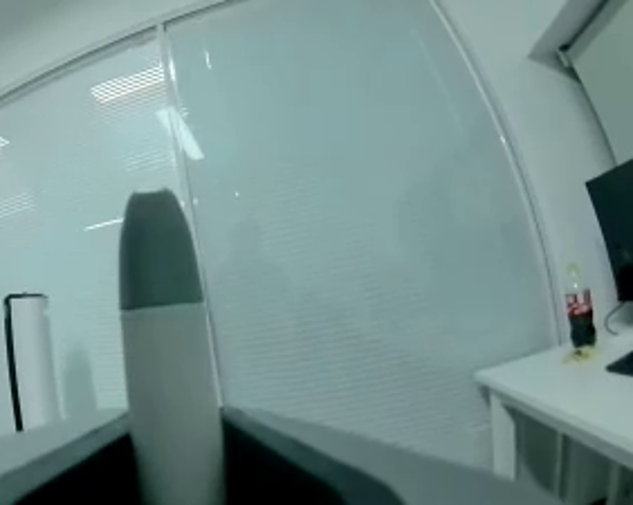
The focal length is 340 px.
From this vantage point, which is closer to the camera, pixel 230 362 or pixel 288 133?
pixel 230 362

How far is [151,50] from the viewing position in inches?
46.85

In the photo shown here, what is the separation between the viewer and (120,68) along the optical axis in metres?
1.172

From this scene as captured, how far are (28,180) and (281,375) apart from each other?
1319 mm

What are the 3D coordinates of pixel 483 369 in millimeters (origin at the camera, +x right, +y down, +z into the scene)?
(543, 359, 1082)

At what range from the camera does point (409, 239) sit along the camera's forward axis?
1139mm

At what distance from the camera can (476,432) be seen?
107.5 cm

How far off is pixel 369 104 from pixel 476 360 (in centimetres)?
91.4

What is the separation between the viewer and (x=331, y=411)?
1.058m

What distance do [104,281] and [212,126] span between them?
2.310 ft

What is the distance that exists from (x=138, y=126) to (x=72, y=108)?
37.4 cm

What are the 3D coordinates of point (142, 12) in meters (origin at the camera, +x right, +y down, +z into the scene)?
(-0.708, -1.121, 1.207)

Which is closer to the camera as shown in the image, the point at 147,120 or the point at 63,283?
the point at 63,283

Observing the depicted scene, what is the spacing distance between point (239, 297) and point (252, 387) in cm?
29.7

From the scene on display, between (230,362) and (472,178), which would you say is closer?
(230,362)

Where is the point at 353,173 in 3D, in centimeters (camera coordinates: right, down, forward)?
(12.9, -25.9, 115.7)

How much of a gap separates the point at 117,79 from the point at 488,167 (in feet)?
4.814

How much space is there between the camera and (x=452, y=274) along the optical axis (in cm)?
113.1

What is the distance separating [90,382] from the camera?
998 millimetres

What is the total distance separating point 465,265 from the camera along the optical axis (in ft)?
3.729

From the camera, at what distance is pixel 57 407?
2.585 ft
